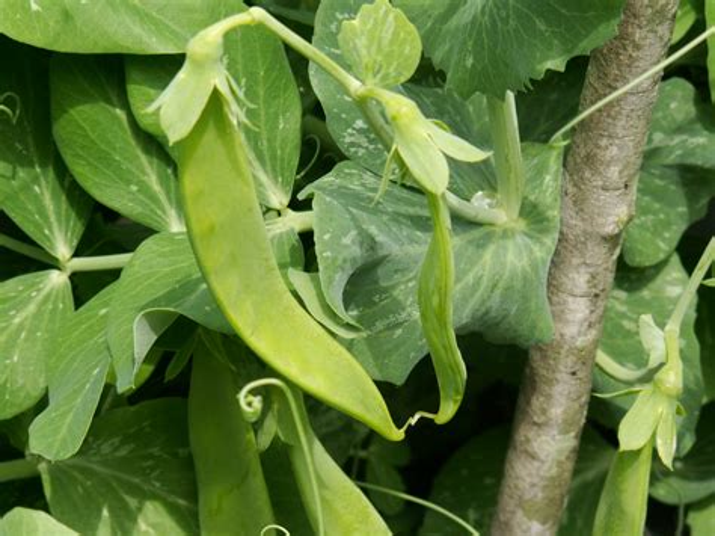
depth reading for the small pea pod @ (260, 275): 35.4 cm.
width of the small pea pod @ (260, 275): 1.3 cm.
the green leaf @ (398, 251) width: 5.4 cm.
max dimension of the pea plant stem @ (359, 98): 6.5 cm.
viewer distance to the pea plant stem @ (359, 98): 35.0 cm.
